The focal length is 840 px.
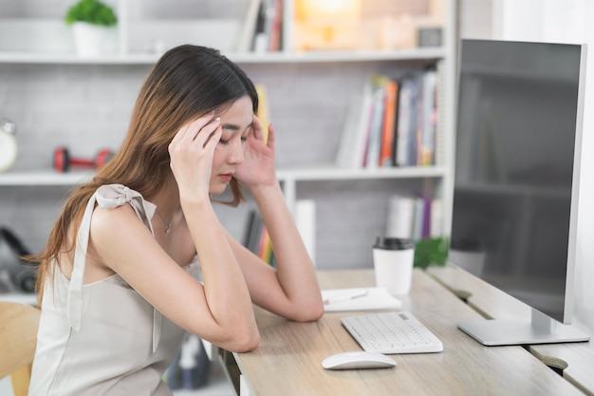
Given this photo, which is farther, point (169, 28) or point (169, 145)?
point (169, 28)

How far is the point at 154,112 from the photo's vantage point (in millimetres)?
1625

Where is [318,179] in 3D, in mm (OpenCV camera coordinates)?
(88, -74, 3438)

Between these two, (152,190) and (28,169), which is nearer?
(152,190)

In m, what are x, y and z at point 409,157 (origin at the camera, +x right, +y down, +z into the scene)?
(0.42, -0.15, 3.15)

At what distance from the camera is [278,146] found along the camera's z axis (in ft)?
11.1

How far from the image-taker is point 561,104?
4.47 feet

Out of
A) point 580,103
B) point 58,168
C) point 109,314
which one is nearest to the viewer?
point 580,103

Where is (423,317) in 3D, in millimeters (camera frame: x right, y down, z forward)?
(265, 250, 1749)

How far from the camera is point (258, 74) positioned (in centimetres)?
335

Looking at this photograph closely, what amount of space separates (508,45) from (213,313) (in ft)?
2.41

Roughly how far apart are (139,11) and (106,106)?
0.39 metres

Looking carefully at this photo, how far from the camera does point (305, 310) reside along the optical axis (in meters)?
1.75

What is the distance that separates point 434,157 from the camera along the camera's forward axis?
3.15 metres

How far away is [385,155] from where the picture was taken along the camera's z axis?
123 inches

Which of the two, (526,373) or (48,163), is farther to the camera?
(48,163)

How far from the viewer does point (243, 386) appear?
1.41 metres

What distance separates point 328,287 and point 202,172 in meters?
0.65

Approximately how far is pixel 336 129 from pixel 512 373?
212 centimetres

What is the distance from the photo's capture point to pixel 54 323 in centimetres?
162

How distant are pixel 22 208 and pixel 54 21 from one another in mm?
746

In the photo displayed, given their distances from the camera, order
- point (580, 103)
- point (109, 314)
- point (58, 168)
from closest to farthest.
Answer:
point (580, 103) < point (109, 314) < point (58, 168)

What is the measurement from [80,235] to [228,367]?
511mm
